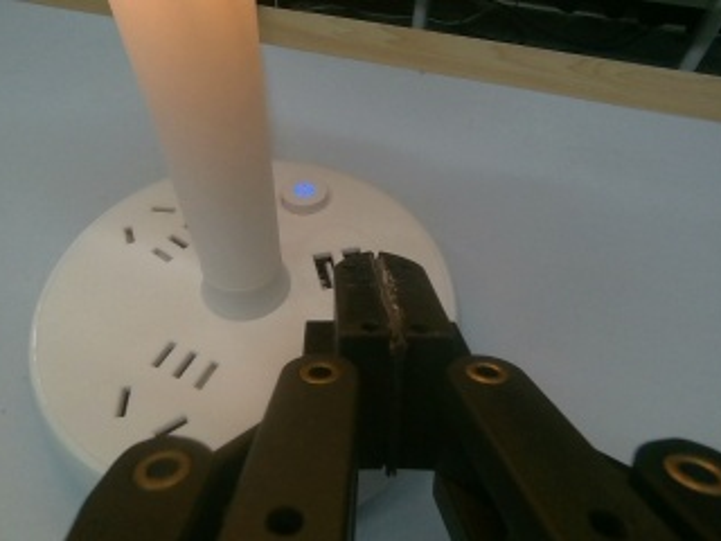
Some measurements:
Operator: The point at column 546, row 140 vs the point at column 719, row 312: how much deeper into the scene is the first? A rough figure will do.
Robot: 6 centimetres
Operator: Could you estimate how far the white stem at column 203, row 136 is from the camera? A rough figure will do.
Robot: 9 centimetres
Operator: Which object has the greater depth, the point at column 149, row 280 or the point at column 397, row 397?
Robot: The point at column 149, row 280
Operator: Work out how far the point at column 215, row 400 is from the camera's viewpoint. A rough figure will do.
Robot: 11 centimetres
